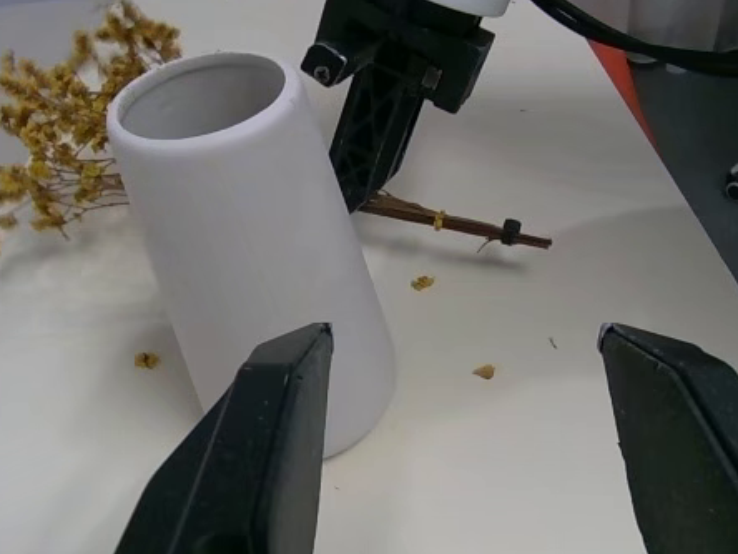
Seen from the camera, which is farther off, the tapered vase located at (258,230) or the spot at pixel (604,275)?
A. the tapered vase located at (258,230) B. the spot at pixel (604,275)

B. the spot at pixel (604,275)

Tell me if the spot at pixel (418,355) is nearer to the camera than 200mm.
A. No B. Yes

A. No

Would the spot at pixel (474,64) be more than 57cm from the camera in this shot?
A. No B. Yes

A. No

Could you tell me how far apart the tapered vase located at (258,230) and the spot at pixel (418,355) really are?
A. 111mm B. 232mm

A. 111mm

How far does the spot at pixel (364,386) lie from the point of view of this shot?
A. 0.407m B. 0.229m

B. 0.229m

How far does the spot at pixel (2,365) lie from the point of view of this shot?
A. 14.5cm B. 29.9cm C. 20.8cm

B. 29.9cm

